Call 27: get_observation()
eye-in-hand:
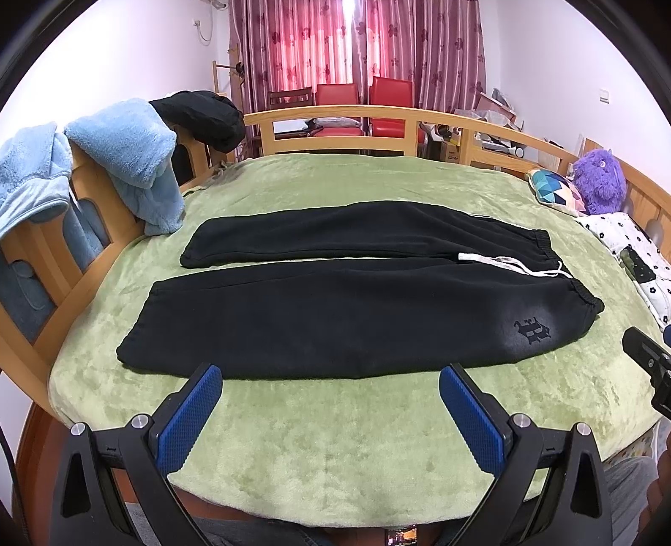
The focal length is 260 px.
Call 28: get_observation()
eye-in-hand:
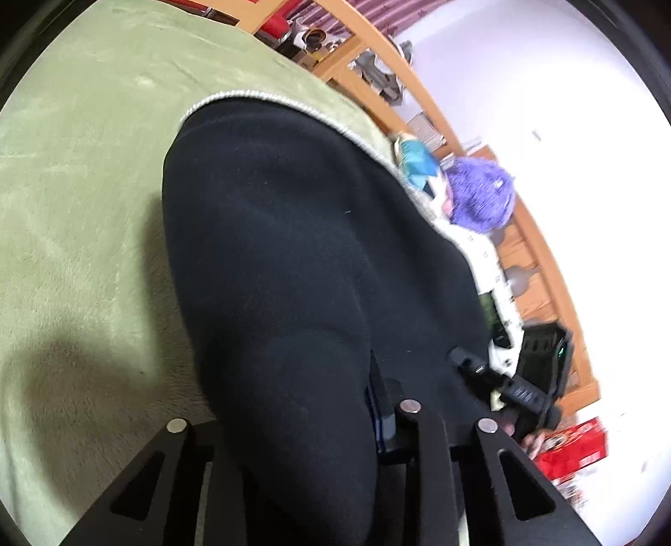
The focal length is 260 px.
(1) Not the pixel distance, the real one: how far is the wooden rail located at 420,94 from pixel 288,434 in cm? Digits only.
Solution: 100
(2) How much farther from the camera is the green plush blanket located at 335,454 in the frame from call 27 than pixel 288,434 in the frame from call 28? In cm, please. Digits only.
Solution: 18
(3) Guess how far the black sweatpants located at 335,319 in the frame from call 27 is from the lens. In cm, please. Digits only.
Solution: 39
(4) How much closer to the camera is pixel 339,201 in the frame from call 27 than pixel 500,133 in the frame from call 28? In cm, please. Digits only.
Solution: 35
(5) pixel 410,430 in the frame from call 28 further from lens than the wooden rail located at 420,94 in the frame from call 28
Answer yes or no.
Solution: no
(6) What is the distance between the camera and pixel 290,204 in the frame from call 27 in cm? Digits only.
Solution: 74
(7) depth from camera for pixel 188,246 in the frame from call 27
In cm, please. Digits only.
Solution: 54
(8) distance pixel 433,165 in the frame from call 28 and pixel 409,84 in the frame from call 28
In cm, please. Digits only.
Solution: 31
